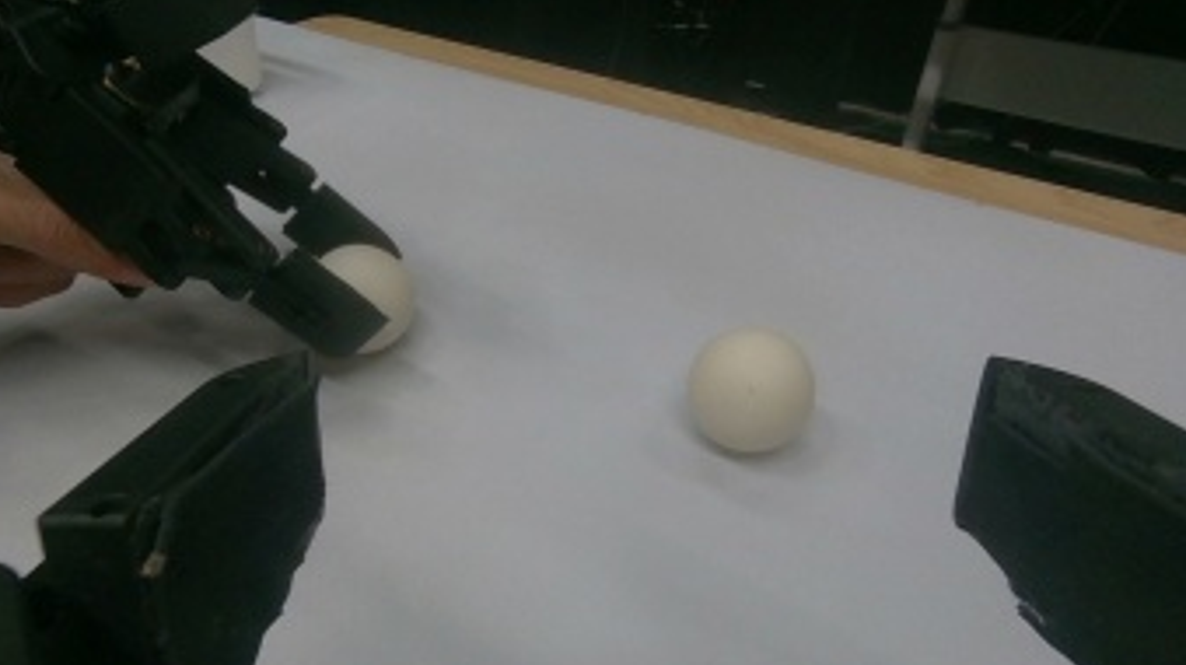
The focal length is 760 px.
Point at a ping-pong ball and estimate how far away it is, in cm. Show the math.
Pixel: (750, 379)
Edges: (690, 390), (813, 390)
Size in pixels = 813 - 690 = 123 px
Real size ≈ 3.7 cm
Distance from the camera = focal length * real size / size in pixels = 760 * 3.7 / 123 = 22.9 cm
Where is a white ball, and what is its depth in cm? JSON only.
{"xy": [369, 271], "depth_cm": 27.0}
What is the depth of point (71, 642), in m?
0.06
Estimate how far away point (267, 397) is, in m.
0.08
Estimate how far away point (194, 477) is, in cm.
6.6
